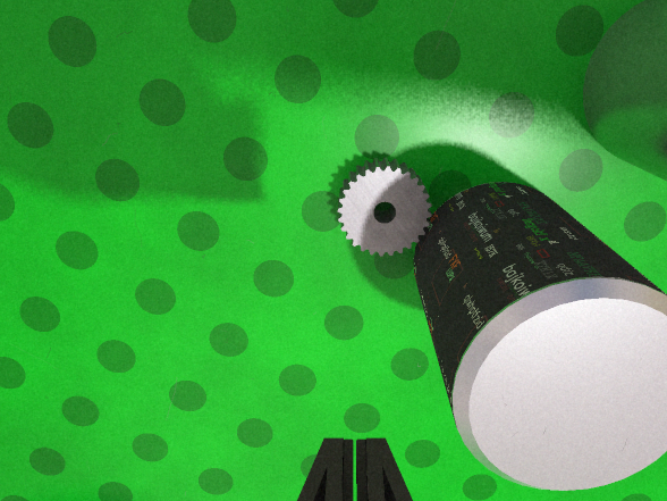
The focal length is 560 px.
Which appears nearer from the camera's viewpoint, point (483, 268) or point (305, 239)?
point (483, 268)

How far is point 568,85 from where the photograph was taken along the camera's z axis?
0.231 m

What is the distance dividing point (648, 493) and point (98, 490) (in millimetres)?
310

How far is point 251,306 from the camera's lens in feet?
0.893

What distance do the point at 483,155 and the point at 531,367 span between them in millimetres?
116

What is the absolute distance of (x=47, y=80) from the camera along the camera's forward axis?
235 mm

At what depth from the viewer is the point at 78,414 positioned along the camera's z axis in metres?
0.298

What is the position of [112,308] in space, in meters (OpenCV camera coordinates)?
(-0.107, 0.028, 0.274)

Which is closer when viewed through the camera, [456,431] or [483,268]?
[483,268]

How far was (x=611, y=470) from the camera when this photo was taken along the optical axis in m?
0.167

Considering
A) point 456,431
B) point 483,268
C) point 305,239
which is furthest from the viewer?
point 456,431

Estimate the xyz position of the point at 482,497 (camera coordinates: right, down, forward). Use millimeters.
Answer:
(85, 140, 314)

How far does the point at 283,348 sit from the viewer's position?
280 millimetres

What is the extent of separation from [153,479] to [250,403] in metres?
0.076

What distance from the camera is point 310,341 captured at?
279 millimetres

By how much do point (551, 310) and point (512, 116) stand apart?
0.117 metres

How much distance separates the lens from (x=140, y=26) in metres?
0.227
